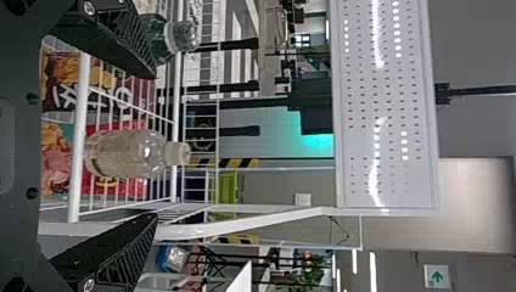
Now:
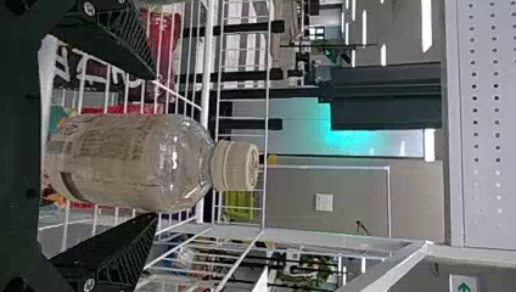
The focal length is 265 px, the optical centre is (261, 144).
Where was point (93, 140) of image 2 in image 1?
[106, 143]
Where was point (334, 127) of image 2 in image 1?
[303, 132]
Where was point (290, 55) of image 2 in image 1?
[275, 63]
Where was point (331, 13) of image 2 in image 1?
[316, 21]
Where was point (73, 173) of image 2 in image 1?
[98, 159]
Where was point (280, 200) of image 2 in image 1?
[263, 200]
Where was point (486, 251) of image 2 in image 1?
[357, 209]
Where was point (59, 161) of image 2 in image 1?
[90, 154]
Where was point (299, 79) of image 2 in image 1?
[286, 86]
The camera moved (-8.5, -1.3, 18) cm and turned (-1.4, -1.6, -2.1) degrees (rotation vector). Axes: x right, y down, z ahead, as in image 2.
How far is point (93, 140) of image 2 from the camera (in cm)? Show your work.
Same point in image 1: (106, 143)
Lens distortion: small
With the camera's turn undone = (106, 143) rotated by (1.4, 1.6, 2.1) degrees = (116, 131)
Parallax in x = 116 - 93 = 23 px
Pixels from centre = 116 - 261 = -145 px
Depth = (focal length * move right - pixels from centre * move ahead) / parallax = (265 * (-8.5) - (-145) * 18) / 23 = (-2252.5 - (-2610)) / 23 = 357.5 / 23 = 15.5 cm
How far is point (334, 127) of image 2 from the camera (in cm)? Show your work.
Same point in image 1: (303, 132)
Lens distortion: small
With the camera's turn undone = (303, 132) rotated by (1.4, 1.6, 2.1) degrees = (311, 127)
Parallax in x = 311 - 334 = -23 px
Pixels from centre = 311 - 261 = 50 px
Depth = (focal length * move right - pixels from centre * move ahead) / parallax = (265 * (-8.5) - 50 * 18) / (-23) = (-2252.5 - 900) / (-23) = -3152.5 / (-23) = 137.1 cm
